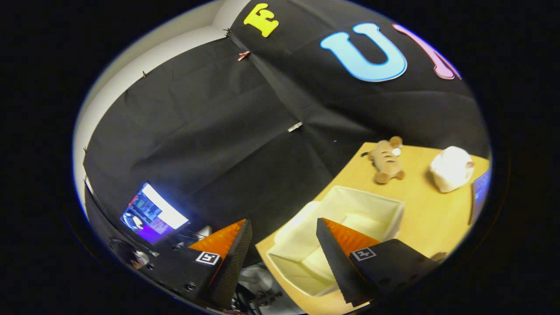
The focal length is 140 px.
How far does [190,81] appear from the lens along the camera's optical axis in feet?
2.287

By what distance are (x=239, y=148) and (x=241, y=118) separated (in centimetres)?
22.1

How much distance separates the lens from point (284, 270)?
237mm

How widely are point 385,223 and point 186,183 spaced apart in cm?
95.9

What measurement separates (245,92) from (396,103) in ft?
2.963

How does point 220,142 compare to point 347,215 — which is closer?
point 347,215

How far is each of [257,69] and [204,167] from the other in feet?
2.999

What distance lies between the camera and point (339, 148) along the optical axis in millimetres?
941

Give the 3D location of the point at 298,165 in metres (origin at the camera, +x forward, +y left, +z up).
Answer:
(0.968, -0.103, -0.017)

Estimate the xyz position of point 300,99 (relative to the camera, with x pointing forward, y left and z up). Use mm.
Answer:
(881, -118, 501)

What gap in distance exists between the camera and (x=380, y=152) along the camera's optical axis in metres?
0.481

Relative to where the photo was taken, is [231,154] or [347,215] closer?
[347,215]

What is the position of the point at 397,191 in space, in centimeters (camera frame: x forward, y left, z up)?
(36.3, -38.2, -11.0)

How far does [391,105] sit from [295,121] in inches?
25.64

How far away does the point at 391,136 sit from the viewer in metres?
0.577

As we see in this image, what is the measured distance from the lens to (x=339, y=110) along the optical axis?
0.746 m

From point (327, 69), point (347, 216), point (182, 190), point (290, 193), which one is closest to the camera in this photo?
point (347, 216)

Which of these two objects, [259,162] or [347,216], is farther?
[259,162]

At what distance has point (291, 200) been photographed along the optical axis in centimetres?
95.6

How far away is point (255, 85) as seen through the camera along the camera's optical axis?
873 mm

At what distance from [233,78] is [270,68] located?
0.273 metres

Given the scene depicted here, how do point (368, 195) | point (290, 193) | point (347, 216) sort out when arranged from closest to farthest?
point (368, 195) → point (347, 216) → point (290, 193)

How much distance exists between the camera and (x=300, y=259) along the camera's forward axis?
0.321 m
